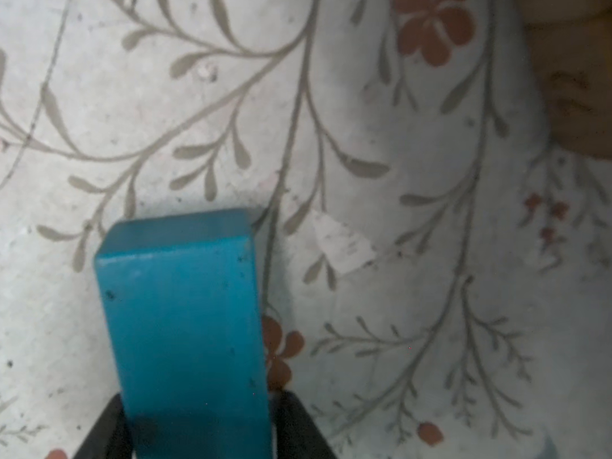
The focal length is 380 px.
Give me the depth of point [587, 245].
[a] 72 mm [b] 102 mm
b
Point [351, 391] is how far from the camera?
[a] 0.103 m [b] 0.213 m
a
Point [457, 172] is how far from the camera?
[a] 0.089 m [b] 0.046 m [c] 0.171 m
a
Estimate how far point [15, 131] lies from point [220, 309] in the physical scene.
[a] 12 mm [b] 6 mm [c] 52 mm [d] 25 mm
c
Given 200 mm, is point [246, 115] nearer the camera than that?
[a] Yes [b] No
a
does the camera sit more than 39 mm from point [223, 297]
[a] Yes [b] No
a
